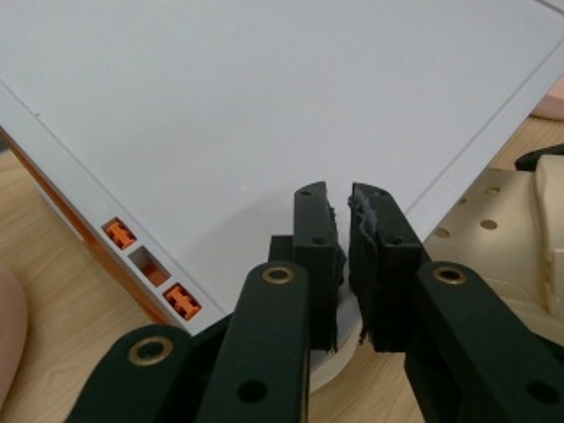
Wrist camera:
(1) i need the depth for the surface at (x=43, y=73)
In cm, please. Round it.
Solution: Approximately 12 centimeters.
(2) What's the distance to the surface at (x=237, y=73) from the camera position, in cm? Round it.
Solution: Approximately 14 centimeters.
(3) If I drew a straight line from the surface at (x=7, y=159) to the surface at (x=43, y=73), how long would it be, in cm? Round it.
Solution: Approximately 25 centimeters.
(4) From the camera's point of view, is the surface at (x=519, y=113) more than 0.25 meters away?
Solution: Nope.
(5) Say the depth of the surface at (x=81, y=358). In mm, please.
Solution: Approximately 246 millimeters.
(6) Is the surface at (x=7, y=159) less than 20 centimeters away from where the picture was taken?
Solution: Nope.
